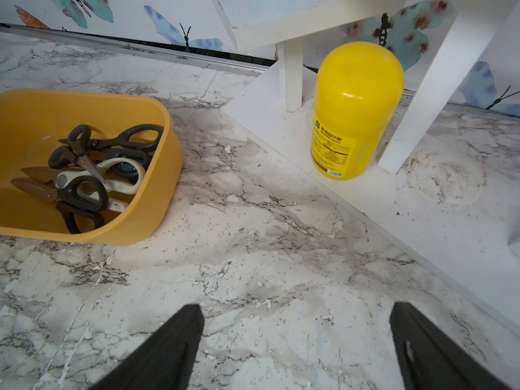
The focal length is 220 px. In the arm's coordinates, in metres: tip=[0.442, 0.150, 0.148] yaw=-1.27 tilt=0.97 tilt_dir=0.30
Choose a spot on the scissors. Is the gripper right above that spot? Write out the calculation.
Scissors: pixel (88, 169)
Where the gripper would land: (290, 321)
Error right in the picture ~ -0.222 m
Error up in the picture ~ 0.134 m
Picture right, in the arm's axes = (cos(yaw), sin(yaw)) = (cos(-1.27), sin(-1.27)) = (0.296, -0.955)
Picture up, in the arm's axes = (-sin(yaw), cos(yaw)) = (0.955, 0.296)
Move = error right * picture right + error up * picture up = -0.222 * (0.296, -0.955) + 0.134 * (0.955, 0.296) = (0.062, 0.252) m
Target = tip + move = (0.442, 0.150) + (0.062, 0.252) = (0.504, 0.402) m
Distance to move = sqrt(0.062**2 + 0.252**2) = 0.260 m
Lined up (within 0.02 m)? 0.260 >= 0.02, so no
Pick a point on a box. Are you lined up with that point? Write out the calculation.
Box: pixel (152, 202)
Where the gripper would land: (290, 321)
Error right in the picture ~ -0.142 m
Error up in the picture ~ 0.099 m
Picture right, in the arm's axes = (cos(yaw), sin(yaw)) = (cos(-1.27), sin(-1.27)) = (0.296, -0.955)
Picture up, in the arm's axes = (-sin(yaw), cos(yaw)) = (0.955, 0.296)
Move = error right * picture right + error up * picture up = -0.142 * (0.296, -0.955) + 0.099 * (0.955, 0.296) = (0.053, 0.165) m
Target = tip + move = (0.442, 0.150) + (0.053, 0.165) = (0.495, 0.315) m
Distance to move = sqrt(0.053**2 + 0.165**2) = 0.173 m
Lined up (within 0.02 m)? 0.173 >= 0.02, so no
